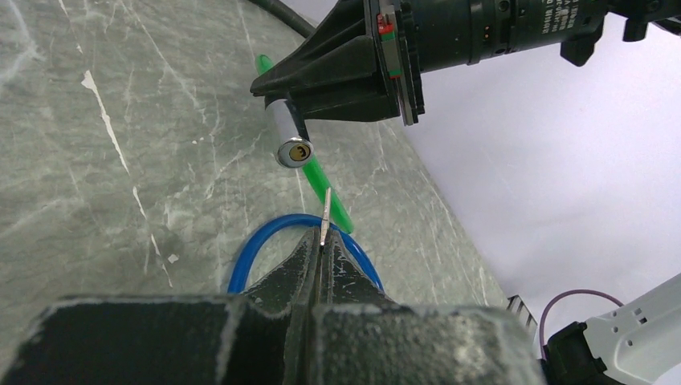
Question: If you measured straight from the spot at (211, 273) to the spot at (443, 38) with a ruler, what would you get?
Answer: Just about 23.1 cm.

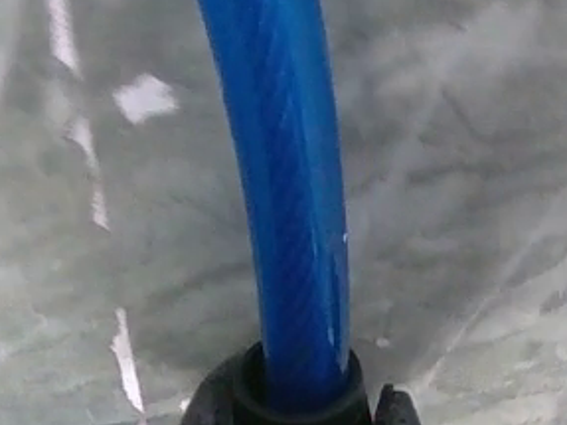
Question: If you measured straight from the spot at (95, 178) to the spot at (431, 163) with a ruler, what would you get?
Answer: Just about 4.7 cm.

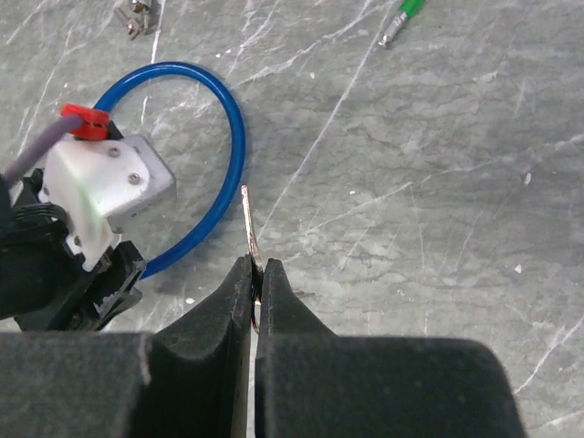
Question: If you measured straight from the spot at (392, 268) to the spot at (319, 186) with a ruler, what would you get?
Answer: Just about 8.9 cm.

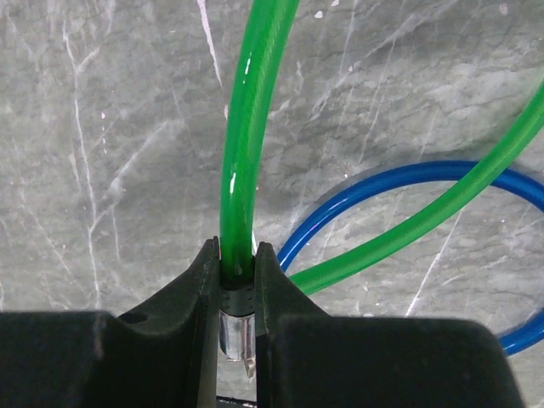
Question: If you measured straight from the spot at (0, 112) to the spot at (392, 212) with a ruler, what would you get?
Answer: Just about 32.5 cm.

